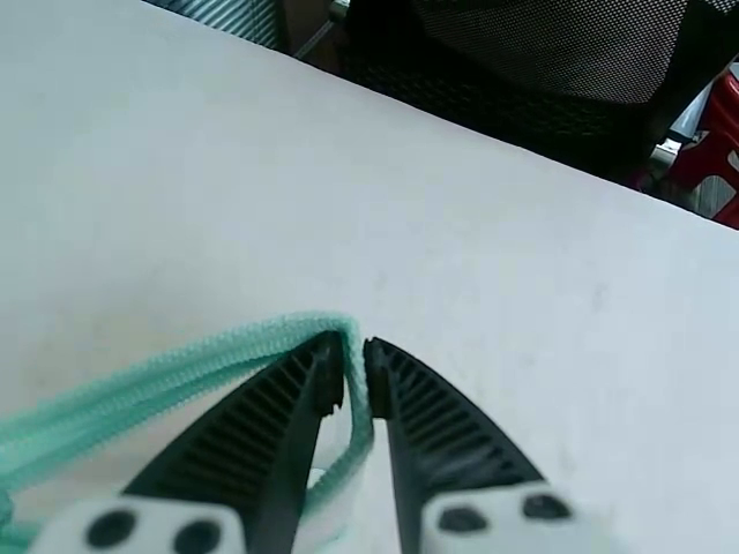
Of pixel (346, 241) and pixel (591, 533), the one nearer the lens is pixel (591, 533).
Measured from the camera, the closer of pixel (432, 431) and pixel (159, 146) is pixel (432, 431).
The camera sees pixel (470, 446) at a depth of 93 mm.
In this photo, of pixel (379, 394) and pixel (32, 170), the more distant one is pixel (32, 170).
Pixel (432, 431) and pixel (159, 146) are 305 mm apart.
